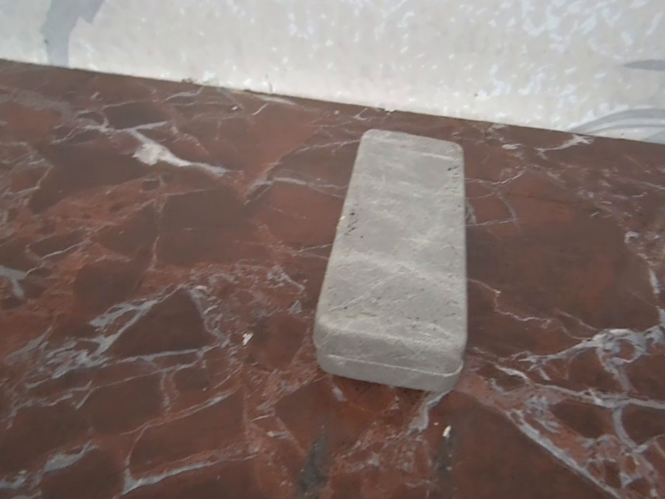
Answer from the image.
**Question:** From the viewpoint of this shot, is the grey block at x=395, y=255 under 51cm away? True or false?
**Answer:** True

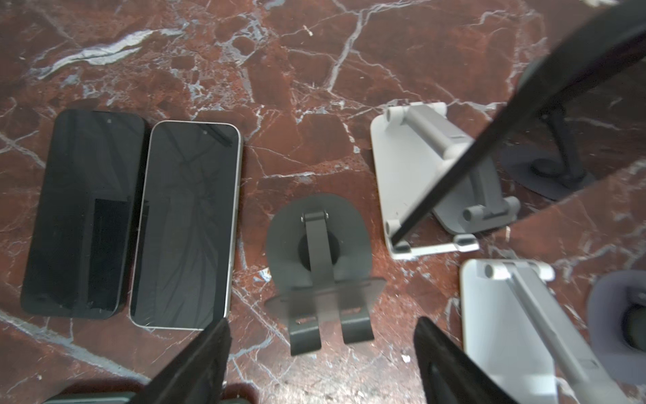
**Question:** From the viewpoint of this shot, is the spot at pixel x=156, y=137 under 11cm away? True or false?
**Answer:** False

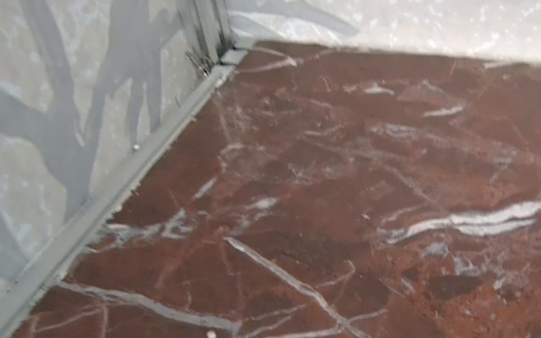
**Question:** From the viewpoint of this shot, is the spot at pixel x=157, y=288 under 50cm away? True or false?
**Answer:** True

